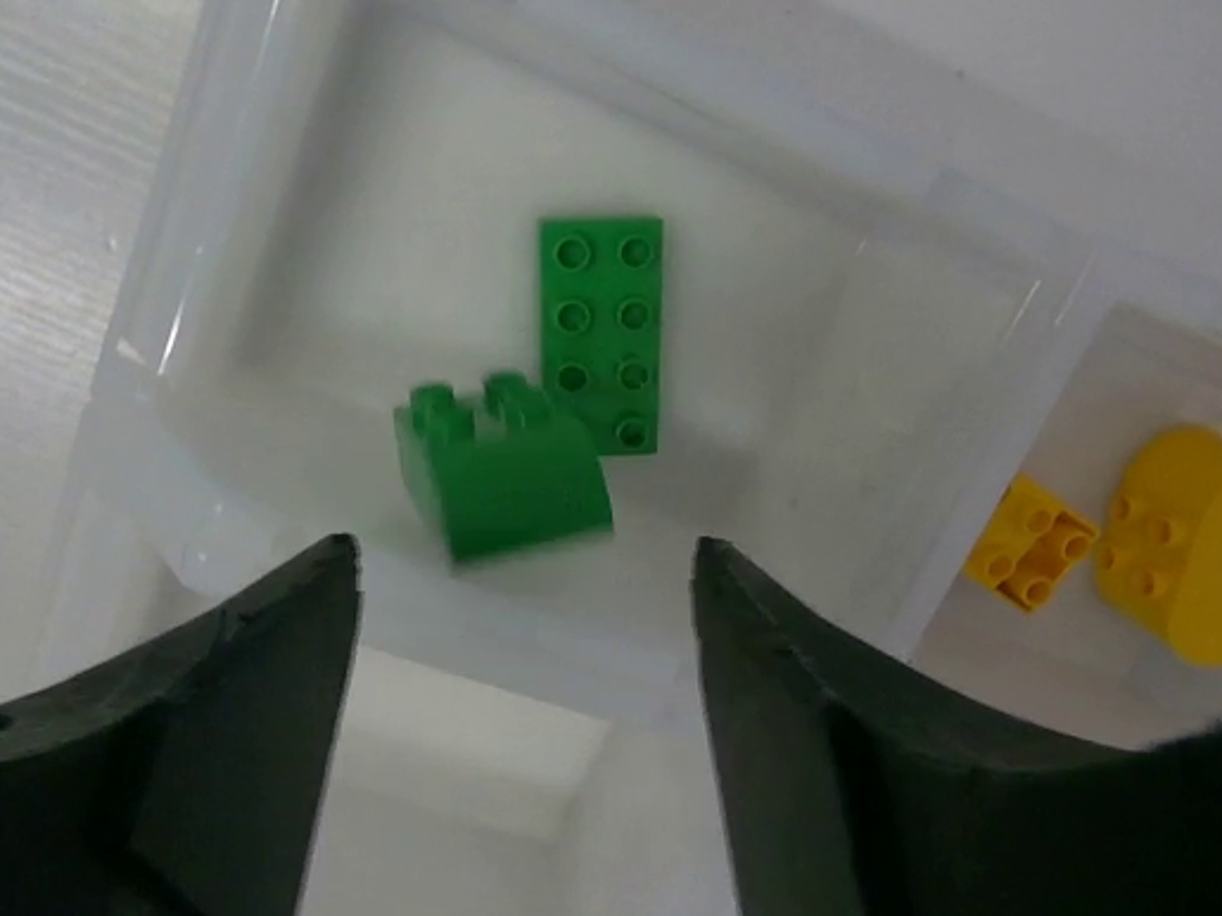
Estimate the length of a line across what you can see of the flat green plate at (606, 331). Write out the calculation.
True size: about 3.1 cm
Edges: (542, 335), (660, 335)
Size in the image = 660 - 542 = 118 px
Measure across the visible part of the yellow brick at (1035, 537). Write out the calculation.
True size: about 3.2 cm
Edges: (998, 594), (1060, 501)
Size in the image = sqrt((1060 - 998)^2 + (594 - 501)^2) = 112 px
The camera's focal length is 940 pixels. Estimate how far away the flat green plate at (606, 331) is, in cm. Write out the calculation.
Depth = focal length * true size / size in the image = 940 * 3.1 / 118 = 24.7 cm
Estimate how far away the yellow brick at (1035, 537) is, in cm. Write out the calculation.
Depth = focal length * true size / size in the image = 940 * 3.2 / 112 = 26.9 cm
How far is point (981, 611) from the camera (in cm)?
29.1
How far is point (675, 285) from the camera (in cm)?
25.0
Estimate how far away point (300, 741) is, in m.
0.117
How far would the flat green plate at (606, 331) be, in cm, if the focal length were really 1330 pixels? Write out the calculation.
Depth = focal length * true size / size in the image = 1330 * 3.1 / 118 = 34.9 cm
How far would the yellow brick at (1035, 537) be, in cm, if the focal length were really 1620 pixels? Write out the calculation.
Depth = focal length * true size / size in the image = 1620 * 3.2 / 112 = 46.3 cm
